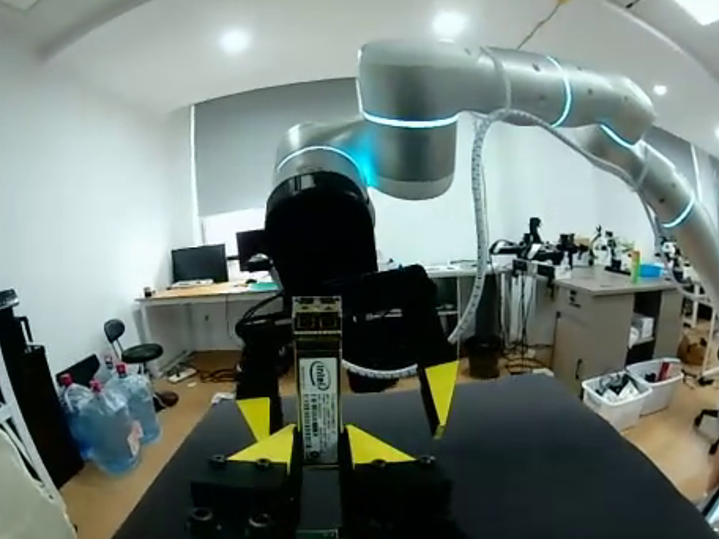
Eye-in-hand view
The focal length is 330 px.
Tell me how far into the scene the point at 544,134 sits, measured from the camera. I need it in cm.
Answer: 266.5 cm from the camera.
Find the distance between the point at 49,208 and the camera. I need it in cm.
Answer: Around 139.7 cm.
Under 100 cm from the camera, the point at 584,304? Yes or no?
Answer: No.
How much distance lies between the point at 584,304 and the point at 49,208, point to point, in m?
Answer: About 3.288 m.
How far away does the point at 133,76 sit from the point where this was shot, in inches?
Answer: Roughly 72.9 in from the viewpoint.
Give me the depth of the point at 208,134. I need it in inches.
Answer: 112.3 in.
